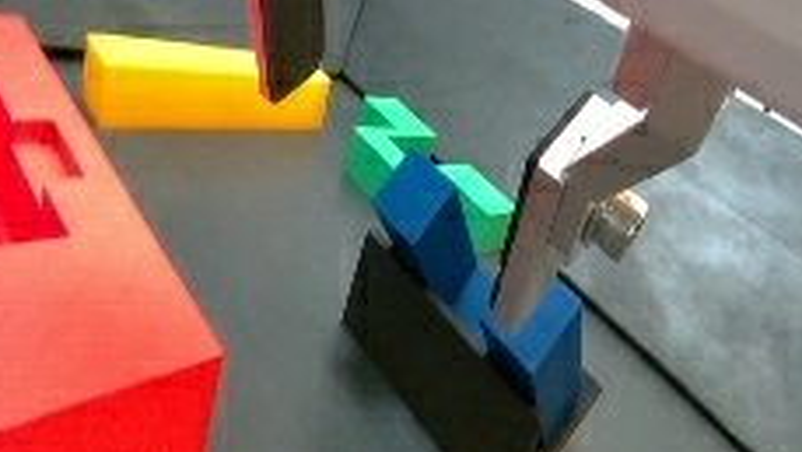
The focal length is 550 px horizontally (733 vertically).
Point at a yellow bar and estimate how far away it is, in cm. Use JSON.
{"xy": [131, 82], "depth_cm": 37.4}
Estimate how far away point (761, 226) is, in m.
0.430
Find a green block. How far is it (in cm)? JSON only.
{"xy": [488, 208], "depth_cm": 43.9}
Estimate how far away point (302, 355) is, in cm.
29.4
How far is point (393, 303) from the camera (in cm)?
29.2
